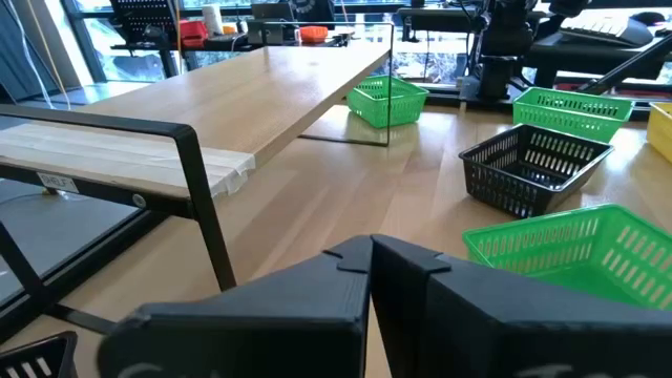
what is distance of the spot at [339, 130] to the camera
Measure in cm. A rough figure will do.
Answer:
61 cm
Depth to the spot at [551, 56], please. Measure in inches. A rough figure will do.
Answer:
34 in
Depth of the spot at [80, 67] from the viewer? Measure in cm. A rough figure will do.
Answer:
362 cm
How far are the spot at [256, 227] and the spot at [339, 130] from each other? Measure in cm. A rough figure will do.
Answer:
29 cm
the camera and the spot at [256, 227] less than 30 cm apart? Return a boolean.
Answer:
false
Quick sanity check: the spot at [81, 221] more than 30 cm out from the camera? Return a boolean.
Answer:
true
